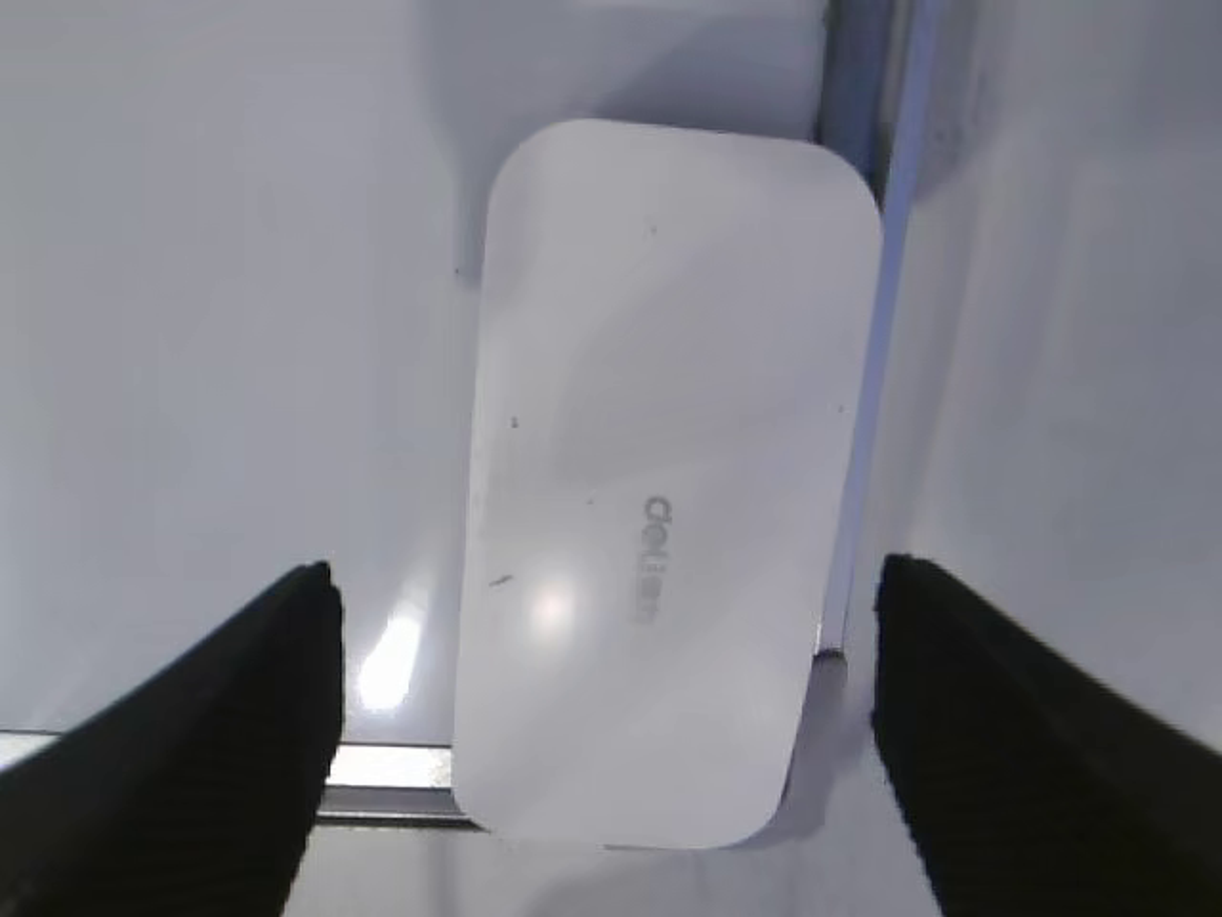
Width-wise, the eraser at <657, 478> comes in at 6.2 cm.
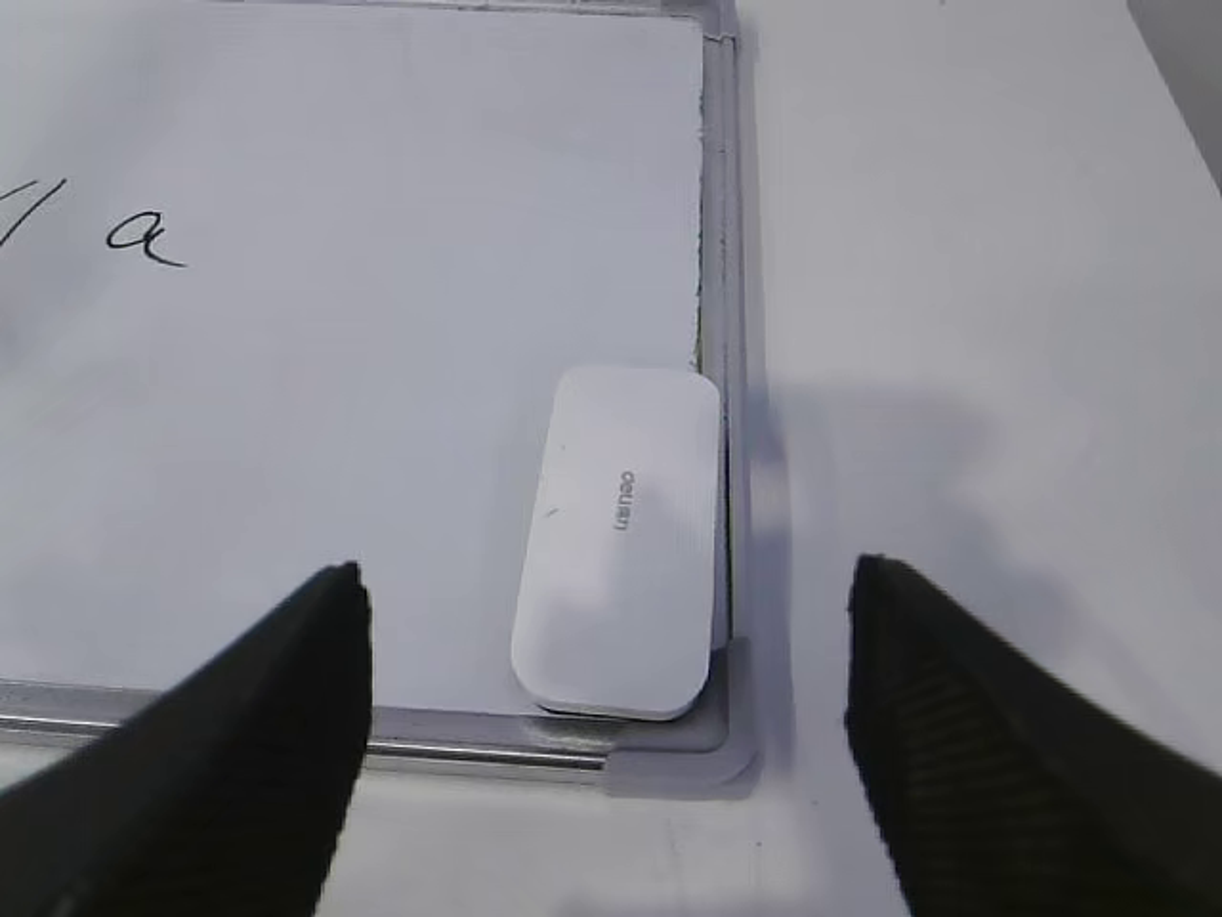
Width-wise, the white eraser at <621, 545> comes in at 6.1 cm.
